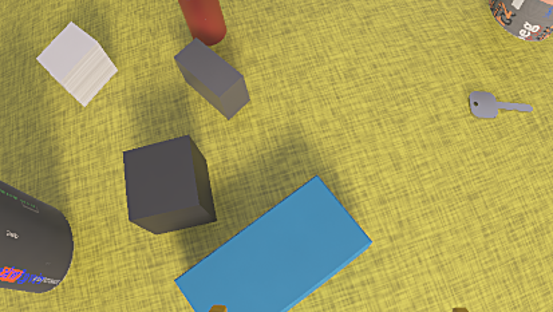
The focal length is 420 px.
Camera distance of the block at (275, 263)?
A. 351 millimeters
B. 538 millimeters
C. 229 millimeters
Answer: C
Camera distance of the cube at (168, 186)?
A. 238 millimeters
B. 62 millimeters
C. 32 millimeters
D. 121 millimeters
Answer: A
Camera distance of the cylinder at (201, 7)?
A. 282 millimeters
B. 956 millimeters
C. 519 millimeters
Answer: A
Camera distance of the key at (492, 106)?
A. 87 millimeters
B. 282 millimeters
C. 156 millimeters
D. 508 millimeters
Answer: B
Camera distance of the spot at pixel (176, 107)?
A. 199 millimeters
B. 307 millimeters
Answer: B
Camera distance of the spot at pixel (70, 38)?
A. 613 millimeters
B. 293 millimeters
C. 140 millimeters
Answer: B
